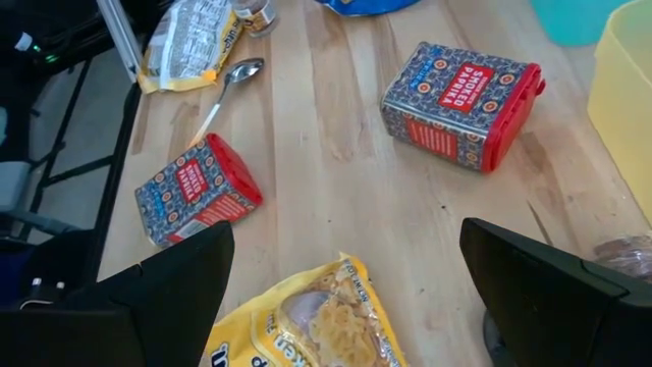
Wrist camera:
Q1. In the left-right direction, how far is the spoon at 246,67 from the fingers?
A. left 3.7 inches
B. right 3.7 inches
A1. A.

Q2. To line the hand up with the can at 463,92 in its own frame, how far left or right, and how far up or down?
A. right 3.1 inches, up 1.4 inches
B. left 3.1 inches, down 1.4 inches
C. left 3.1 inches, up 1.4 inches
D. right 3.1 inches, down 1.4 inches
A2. A.

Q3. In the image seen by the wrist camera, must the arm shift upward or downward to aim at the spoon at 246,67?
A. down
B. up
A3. B.

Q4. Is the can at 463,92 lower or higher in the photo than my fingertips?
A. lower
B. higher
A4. B.

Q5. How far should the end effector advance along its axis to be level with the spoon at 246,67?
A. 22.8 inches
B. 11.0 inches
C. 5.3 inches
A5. B.

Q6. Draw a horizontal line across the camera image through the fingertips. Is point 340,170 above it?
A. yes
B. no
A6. A.

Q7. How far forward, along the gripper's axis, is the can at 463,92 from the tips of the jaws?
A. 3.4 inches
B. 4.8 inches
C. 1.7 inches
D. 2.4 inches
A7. B.

